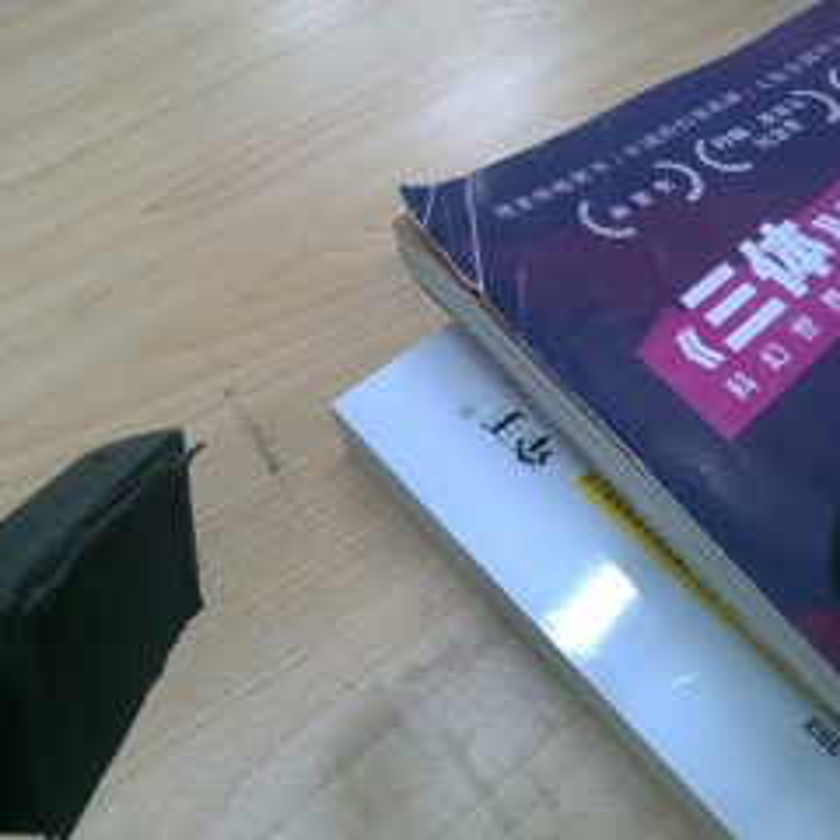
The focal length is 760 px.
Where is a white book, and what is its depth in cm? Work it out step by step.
Pixel: (568, 579)
Edge pixels: (572, 688), (680, 584)
Span in pixels = √((680 − 572)² + (688 − 584)²) = 150 px
True span ≈ 2.6 cm
Distance from the camera = focal length × true span / span in pixels = 760 × 2.6 / 150 = 13.2 cm
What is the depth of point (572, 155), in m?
0.17
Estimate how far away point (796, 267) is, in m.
0.15
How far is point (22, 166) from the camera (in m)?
0.25
